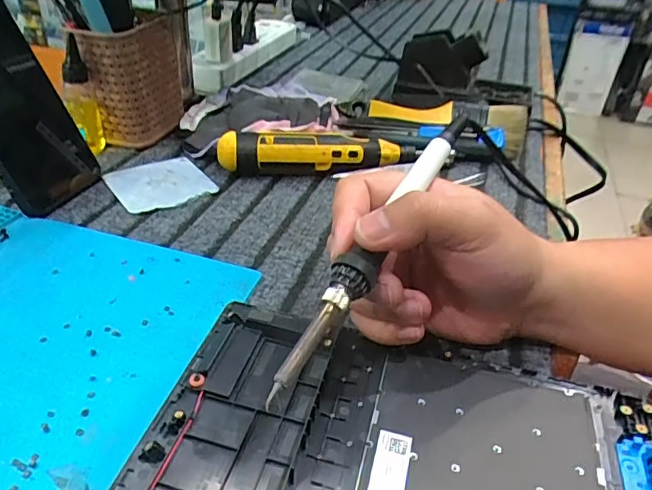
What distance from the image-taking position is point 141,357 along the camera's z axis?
0.953 feet

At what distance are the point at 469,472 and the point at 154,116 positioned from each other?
429 mm

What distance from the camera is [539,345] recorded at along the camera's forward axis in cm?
31.8

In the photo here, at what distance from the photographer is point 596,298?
29.4 centimetres

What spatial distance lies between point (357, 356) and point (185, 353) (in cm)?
9.6

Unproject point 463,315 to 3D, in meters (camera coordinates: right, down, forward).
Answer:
(0.078, 0.040, 0.297)

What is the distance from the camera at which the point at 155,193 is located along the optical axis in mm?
440

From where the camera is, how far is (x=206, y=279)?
349 millimetres

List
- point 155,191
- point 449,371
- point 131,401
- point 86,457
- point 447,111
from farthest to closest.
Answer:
point 447,111 > point 155,191 > point 449,371 > point 131,401 > point 86,457

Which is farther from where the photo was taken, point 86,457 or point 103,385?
point 103,385

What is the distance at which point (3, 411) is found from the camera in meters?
0.26

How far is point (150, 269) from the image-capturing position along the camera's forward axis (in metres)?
0.35

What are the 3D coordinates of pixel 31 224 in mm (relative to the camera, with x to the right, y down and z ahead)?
(-219, -15, 390)

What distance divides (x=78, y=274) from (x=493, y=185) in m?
0.36

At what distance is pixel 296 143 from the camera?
0.46 meters

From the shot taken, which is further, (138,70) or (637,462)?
(138,70)

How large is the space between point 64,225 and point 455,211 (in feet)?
0.97

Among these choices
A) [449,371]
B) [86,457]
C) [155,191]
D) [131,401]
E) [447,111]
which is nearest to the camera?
[86,457]

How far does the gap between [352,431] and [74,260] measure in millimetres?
226

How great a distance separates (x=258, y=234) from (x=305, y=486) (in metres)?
0.21

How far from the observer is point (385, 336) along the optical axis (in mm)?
286

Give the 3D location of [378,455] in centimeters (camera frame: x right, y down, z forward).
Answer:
(2.5, 9.9, 24.7)
